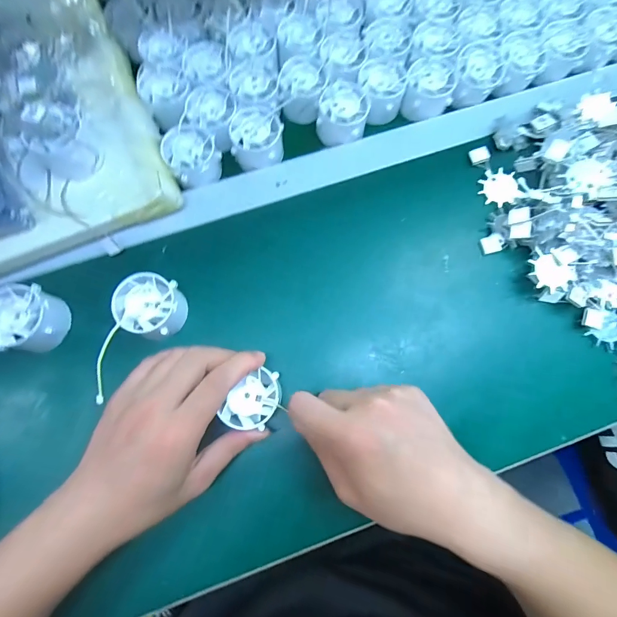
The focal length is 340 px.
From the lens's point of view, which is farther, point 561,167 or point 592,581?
point 561,167

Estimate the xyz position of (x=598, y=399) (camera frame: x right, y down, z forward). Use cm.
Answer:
(25.7, 8.0, 30.3)

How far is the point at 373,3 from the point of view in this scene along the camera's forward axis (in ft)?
1.223

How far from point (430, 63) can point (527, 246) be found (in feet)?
0.692

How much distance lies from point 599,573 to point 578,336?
0.592ft

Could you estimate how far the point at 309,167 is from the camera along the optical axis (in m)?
0.354

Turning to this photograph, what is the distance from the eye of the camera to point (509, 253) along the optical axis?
327mm

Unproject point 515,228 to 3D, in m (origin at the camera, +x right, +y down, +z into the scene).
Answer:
(0.191, -0.074, 0.317)

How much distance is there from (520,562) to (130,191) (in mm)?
404

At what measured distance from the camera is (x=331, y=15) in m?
0.365

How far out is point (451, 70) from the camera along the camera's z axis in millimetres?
348

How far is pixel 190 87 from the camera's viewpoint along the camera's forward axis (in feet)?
1.131

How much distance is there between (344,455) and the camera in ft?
0.749

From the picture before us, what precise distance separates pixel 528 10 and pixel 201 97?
1.184 feet

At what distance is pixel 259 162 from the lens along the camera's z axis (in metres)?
0.340

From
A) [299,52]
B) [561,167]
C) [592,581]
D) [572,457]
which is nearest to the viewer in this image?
[592,581]

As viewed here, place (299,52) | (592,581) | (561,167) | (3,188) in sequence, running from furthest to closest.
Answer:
(299,52) > (561,167) > (3,188) > (592,581)

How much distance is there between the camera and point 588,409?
0.302 metres

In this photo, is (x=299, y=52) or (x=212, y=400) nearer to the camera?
(x=212, y=400)

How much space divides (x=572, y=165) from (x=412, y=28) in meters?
0.217

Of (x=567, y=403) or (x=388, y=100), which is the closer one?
(x=567, y=403)

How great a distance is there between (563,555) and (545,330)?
176 mm

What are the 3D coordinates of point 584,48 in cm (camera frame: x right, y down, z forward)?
(28.8, -27.1, 35.8)
